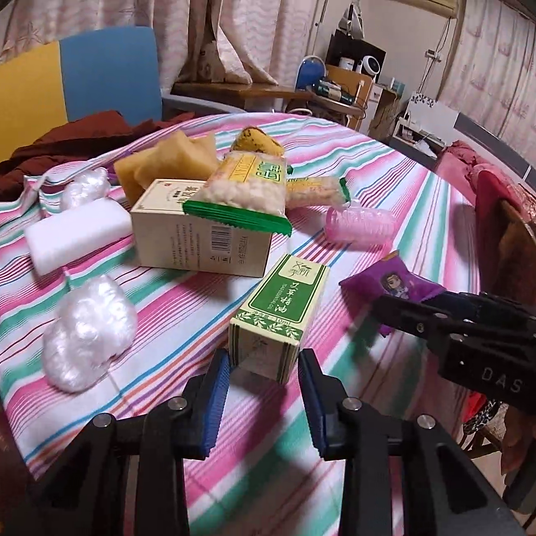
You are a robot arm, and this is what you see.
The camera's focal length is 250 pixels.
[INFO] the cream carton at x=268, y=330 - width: 3.1 cm
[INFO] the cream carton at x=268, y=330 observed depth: 10.6 cm
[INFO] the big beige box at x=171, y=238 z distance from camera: 16.1 cm
